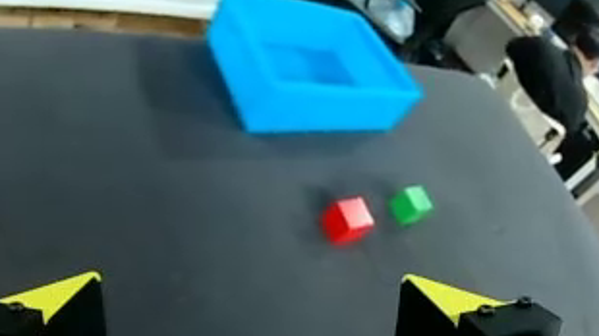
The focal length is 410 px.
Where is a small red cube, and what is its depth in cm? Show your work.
Location: (346, 219)
Edges: (323, 228), (369, 213)
Apparent size = √((369 - 323)² + (228 - 213)²) = 48 px
Physical size ≈ 4.4 cm
Distance from the camera = focal length · physical size / apparent size = 410 · 4.4 / 48 = 37.6 cm
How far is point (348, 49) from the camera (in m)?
0.57
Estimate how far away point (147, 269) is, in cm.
27.0
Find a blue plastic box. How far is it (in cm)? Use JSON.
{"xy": [304, 64], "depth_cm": 53.8}
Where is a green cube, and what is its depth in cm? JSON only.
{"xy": [412, 203], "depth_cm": 39.9}
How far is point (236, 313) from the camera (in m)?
0.28
